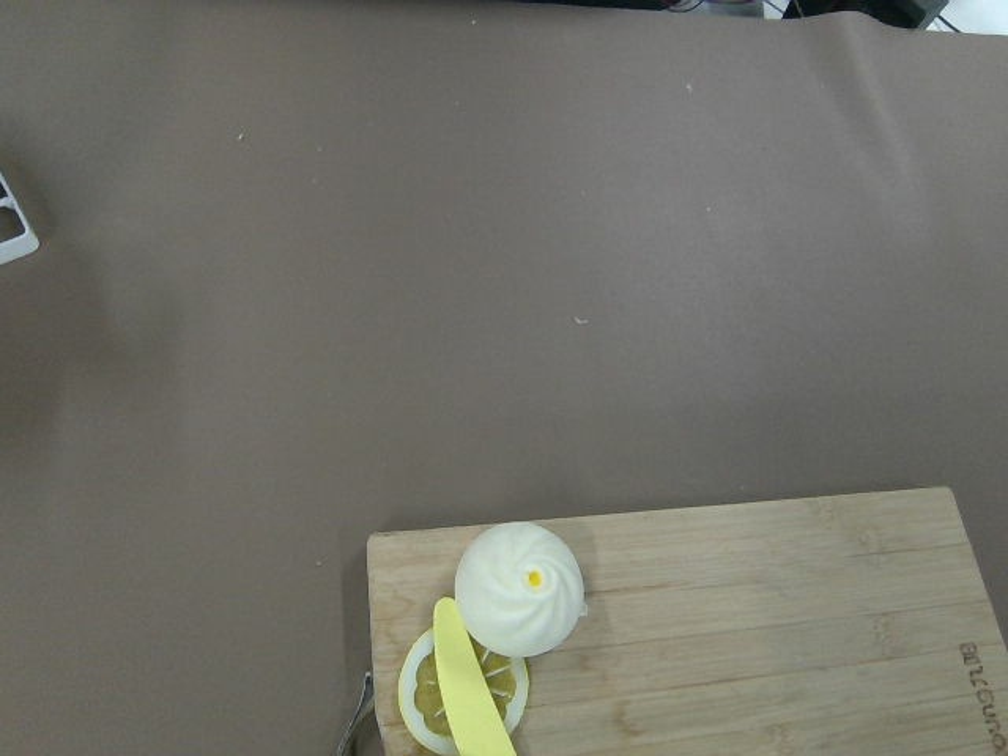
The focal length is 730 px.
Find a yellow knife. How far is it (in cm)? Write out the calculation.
Location: (474, 720)
Opposite edges: (441, 691), (482, 675)
Size in the image = √((482 - 441)² + (691 - 675)²) = 44 px
Real size ≈ 1.9 cm
Distance = focal length × real size / size in the image = 730 × 1.9 / 44 = 31.5 cm
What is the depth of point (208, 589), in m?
0.339
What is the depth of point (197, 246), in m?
0.407
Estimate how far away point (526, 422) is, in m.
0.401
